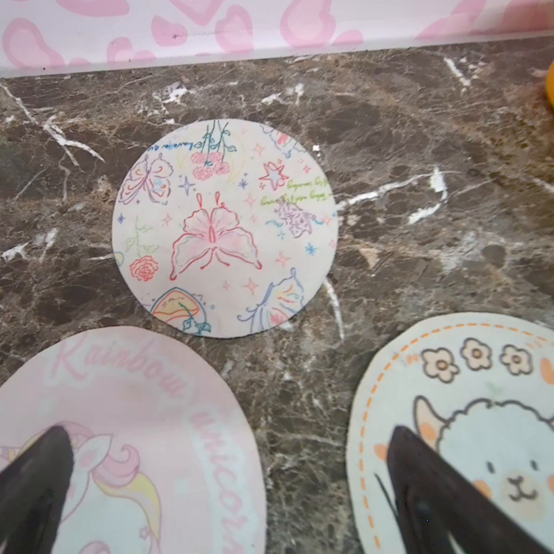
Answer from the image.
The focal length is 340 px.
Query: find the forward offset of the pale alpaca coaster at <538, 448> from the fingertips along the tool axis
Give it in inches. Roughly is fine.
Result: 2
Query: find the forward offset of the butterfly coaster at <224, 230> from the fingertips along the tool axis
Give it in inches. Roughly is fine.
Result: 7
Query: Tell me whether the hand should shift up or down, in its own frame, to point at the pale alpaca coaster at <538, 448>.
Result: down
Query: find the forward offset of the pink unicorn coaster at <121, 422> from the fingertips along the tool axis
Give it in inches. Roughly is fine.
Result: 3
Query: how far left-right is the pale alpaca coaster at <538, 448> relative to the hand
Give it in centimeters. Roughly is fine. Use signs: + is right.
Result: 17
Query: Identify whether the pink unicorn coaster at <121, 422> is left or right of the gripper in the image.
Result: left
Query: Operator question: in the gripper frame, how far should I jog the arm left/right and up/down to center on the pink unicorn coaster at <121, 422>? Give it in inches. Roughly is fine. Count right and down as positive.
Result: (-3, 3)
